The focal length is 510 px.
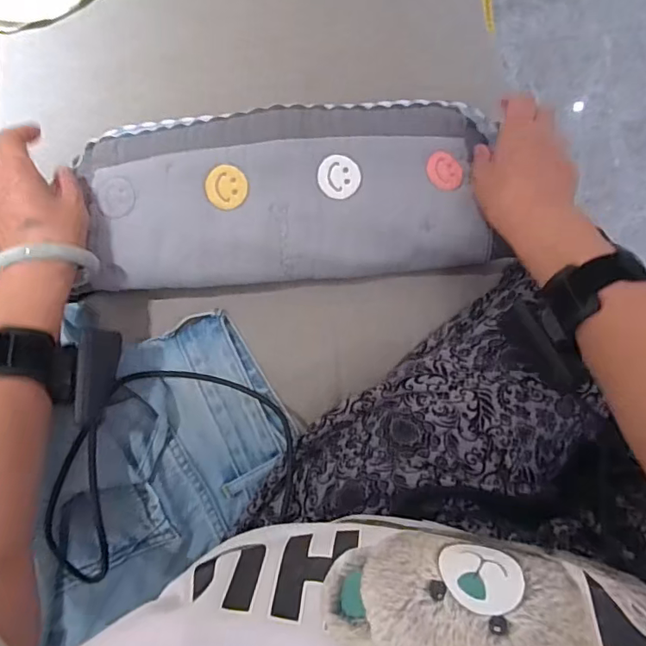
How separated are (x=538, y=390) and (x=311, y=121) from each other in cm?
27.8

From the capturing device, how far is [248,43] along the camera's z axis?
46.5 centimetres

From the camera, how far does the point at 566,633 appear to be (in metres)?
0.183

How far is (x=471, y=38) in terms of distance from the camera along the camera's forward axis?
0.484 metres

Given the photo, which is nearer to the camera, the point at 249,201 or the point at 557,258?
the point at 557,258

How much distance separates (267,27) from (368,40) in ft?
0.309

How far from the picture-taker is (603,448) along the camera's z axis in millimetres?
388

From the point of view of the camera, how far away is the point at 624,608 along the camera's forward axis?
0.606 feet

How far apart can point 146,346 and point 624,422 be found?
363 mm

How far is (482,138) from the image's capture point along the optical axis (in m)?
0.444

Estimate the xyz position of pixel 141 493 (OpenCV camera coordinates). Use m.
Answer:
(-0.155, 0.144, 0.436)

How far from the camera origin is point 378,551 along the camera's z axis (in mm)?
214

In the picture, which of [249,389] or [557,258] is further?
[249,389]

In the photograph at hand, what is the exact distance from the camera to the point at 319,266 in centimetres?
42.2

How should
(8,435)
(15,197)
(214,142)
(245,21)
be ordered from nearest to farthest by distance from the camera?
(8,435), (15,197), (214,142), (245,21)

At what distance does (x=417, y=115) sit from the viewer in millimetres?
432

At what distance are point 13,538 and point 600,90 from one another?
1062mm

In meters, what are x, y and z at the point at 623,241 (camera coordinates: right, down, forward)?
(0.523, -0.144, 0.891)

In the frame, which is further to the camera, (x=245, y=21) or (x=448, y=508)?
(x=245, y=21)

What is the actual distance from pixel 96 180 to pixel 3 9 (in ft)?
0.778

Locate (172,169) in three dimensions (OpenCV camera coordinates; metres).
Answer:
(-0.126, -0.129, 0.421)

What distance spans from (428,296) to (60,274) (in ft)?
0.995

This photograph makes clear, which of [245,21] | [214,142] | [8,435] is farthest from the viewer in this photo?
[245,21]
